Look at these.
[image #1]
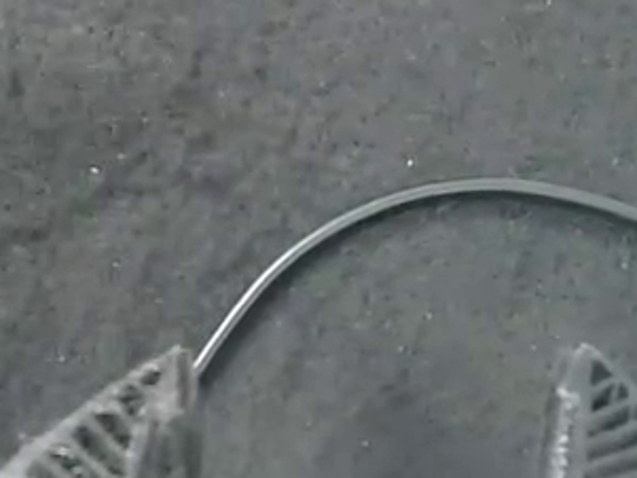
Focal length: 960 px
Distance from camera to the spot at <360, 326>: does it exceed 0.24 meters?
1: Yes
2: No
2
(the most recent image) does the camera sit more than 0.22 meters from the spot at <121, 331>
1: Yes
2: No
2
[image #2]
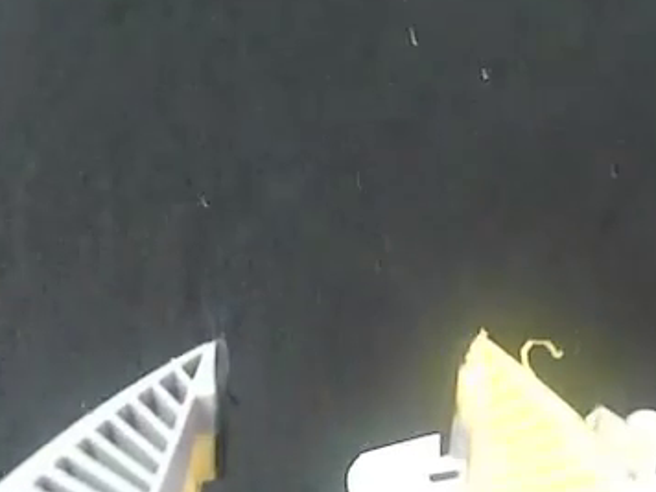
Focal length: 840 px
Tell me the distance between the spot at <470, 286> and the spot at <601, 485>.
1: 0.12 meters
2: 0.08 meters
1
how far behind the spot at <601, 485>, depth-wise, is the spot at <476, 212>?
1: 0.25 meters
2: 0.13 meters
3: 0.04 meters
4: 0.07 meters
2
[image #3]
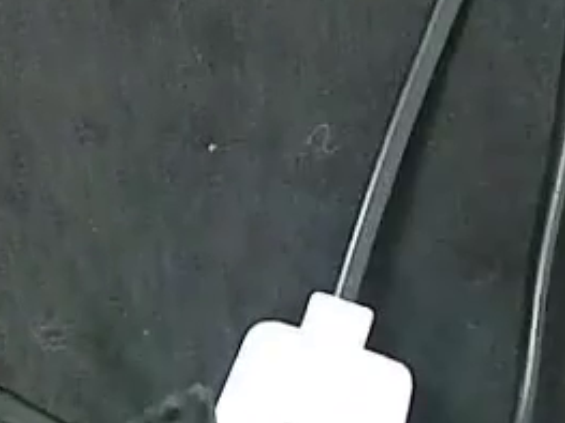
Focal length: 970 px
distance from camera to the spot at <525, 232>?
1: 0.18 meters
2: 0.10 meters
1
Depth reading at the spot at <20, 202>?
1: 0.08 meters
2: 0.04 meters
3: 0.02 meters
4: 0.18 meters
4
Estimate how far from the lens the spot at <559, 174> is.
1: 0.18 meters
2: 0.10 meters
1
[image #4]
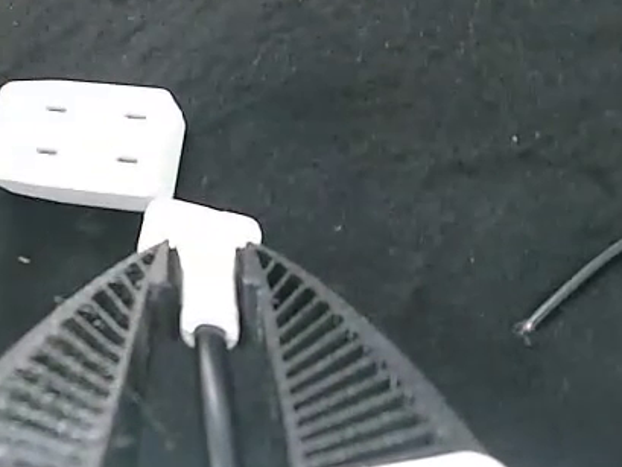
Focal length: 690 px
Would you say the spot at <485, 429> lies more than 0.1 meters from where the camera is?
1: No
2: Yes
2
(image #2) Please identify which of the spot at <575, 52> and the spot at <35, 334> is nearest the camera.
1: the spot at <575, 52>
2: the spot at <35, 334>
2
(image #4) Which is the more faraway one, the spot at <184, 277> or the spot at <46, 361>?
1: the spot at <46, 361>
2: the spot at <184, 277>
2
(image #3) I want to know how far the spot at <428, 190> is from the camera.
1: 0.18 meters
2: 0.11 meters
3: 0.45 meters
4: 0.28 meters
1
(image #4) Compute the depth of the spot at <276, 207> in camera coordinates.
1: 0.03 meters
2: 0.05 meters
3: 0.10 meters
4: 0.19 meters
4
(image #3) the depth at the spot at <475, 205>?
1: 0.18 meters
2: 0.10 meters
1
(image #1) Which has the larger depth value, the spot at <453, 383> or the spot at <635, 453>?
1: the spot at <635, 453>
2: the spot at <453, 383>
2
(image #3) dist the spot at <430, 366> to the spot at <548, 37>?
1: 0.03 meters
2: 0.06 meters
2
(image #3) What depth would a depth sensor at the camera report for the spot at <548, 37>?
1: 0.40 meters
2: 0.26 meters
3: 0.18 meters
3
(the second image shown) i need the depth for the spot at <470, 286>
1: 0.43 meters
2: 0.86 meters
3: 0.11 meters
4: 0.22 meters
4
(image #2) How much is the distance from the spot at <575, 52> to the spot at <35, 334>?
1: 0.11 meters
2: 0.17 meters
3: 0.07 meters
2
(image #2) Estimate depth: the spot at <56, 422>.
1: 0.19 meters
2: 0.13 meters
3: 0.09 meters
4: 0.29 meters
1
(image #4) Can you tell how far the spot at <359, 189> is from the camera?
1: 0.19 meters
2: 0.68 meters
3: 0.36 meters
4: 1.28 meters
1
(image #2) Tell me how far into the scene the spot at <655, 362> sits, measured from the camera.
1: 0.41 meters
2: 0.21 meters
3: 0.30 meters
2
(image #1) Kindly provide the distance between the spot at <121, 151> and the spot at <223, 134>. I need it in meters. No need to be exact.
0.02 meters
